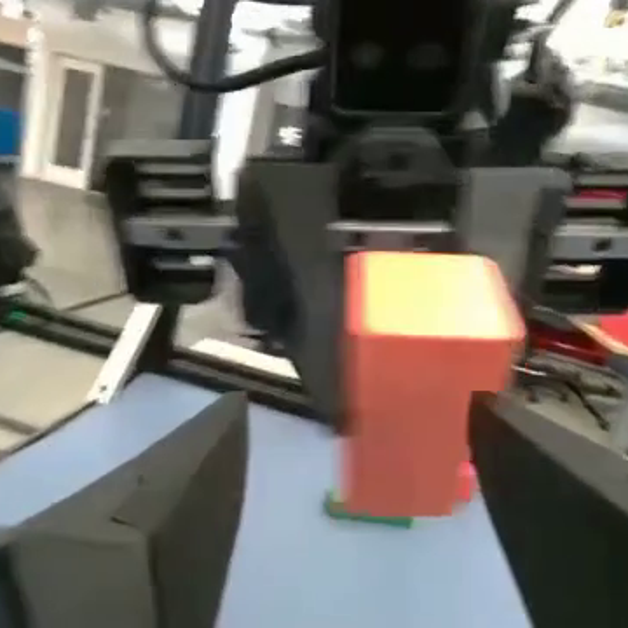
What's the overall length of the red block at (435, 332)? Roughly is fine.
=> 0.06 m
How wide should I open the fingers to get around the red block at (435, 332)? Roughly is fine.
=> 0.03 m
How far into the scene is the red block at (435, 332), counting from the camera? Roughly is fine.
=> 0.11 m
